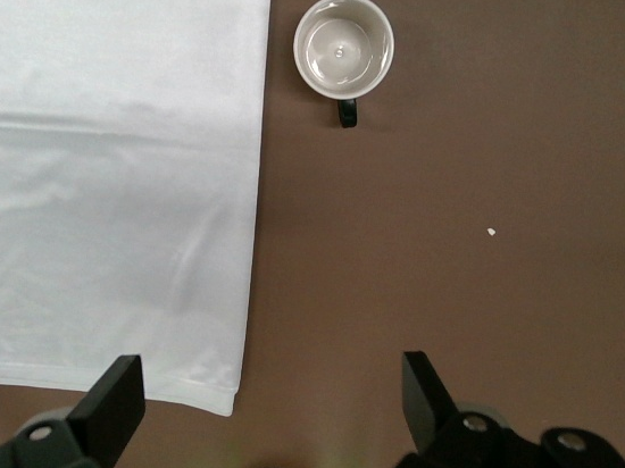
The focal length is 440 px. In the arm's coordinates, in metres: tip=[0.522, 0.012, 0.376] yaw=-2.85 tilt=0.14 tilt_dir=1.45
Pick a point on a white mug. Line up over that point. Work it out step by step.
White mug: pixel (343, 35)
Spot straight below the gripper: (308, 171)
Offset right in the image ≈ 0.039 m
Offset up in the image ≈ 0.155 m
Image right, in the arm's axes = (cos(yaw), sin(yaw)) = (cos(-2.85), sin(-2.85)) = (-0.958, -0.287)
Image up, in the arm's axes = (-sin(yaw), cos(yaw)) = (0.287, -0.958)
Move = offset right · image right + offset up · image up = 0.039 · (-0.958, -0.287) + 0.155 · (0.287, -0.958) = (0.007, -0.160) m
Target = tip + move = (0.522, 0.012) + (0.007, -0.160) = (0.529, -0.148) m
Length of the move = √(0.007² + (-0.160)²) = 0.160 m
Lined up already (within 0.02 m)? 0.160 ≥ 0.02, so no
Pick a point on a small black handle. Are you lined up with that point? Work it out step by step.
Small black handle: pixel (347, 106)
Spot straight below the gripper: (308, 171)
Offset right in the image ≈ 0.043 m
Offset up in the image ≈ 0.079 m
Image right, in the arm's axes = (cos(yaw), sin(yaw)) = (cos(-2.85), sin(-2.85)) = (-0.958, -0.287)
Image up, in the arm's axes = (-sin(yaw), cos(yaw)) = (0.287, -0.958)
Move = offset right · image right + offset up · image up = 0.043 · (-0.958, -0.287) + 0.079 · (0.287, -0.958) = (-0.019, -0.088) m
Target = tip + move = (0.522, 0.012) + (-0.019, -0.088) = (0.503, -0.076) m
Length of the move = √((-0.019)² + (-0.088)²) = 0.090 m
Lined up (within 0.02 m)? 0.090 ≥ 0.02, so no
